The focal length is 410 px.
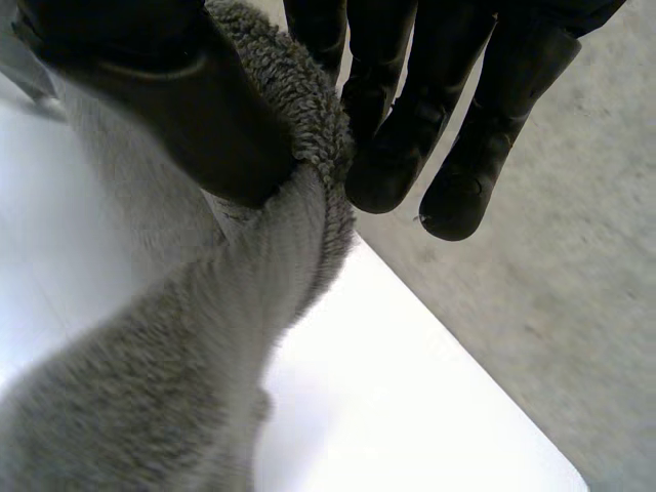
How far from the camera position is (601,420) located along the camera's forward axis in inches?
24.05

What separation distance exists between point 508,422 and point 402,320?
0.224 m

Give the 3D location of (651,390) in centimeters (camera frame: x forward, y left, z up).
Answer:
(57.1, -46.7, -21.0)

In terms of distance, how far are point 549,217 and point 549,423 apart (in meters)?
0.337

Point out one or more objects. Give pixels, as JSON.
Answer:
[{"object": "towel", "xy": [186, 370]}]

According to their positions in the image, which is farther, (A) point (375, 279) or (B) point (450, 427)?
(A) point (375, 279)

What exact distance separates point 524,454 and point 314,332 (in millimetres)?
372

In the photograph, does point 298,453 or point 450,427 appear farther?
point 450,427

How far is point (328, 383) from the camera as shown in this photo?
1.520ft

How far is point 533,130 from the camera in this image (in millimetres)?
603

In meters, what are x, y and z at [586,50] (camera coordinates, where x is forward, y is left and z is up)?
(0.554, -0.364, 0.266)

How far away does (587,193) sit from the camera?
577mm

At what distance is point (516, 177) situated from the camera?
626 mm

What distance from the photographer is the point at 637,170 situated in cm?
54.3

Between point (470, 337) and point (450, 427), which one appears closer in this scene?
point (450, 427)

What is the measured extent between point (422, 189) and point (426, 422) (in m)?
0.382

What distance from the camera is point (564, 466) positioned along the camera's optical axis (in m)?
0.623

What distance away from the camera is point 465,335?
0.708 metres
